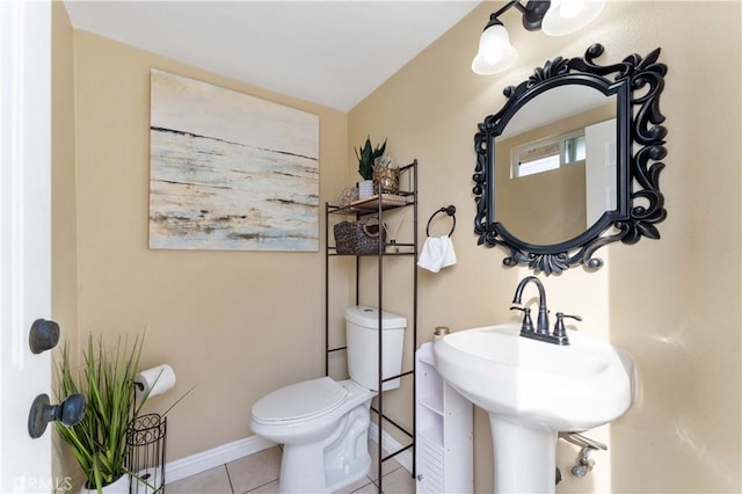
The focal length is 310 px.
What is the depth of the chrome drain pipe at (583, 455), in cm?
97.4
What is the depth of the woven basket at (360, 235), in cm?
164.9
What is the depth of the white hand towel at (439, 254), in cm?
143.5
